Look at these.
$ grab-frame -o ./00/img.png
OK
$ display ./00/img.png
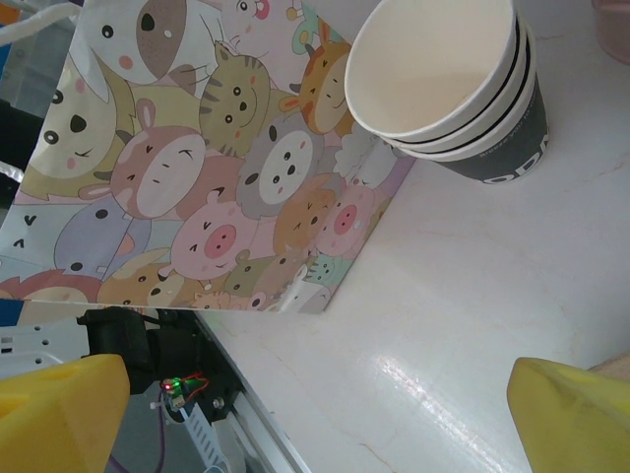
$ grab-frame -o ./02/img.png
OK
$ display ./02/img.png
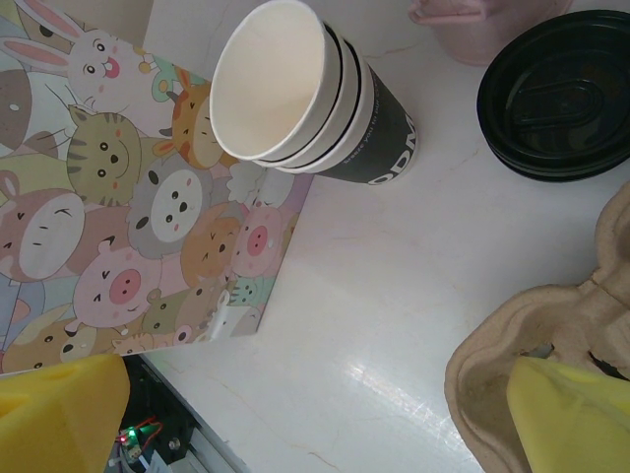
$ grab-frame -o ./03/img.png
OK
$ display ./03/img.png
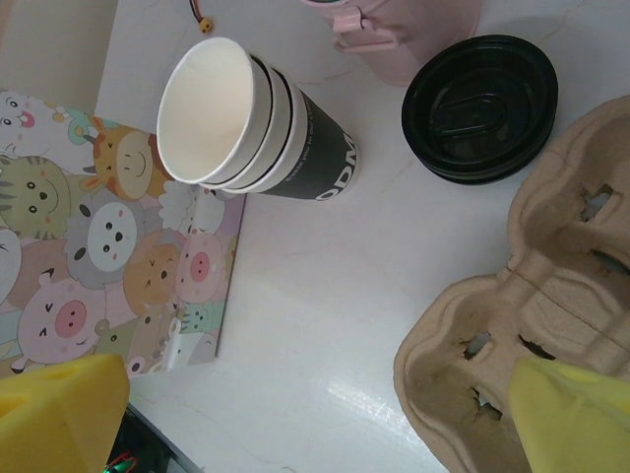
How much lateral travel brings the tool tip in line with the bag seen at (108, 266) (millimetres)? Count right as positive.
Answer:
-156
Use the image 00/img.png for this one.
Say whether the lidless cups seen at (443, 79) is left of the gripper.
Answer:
No
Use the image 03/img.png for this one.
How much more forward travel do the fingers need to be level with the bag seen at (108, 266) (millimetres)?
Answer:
176
